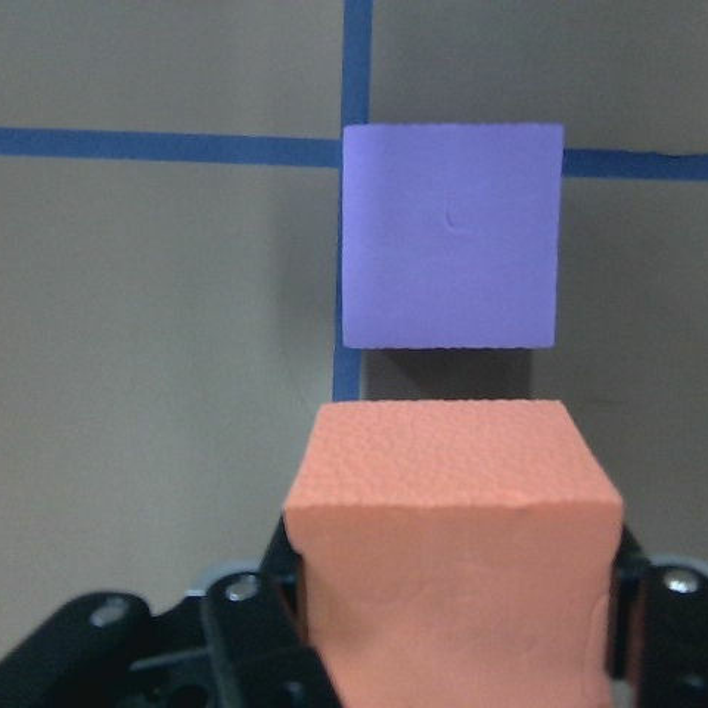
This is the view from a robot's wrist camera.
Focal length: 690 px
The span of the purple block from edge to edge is six centimetres.
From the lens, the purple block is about nineteen centimetres away.
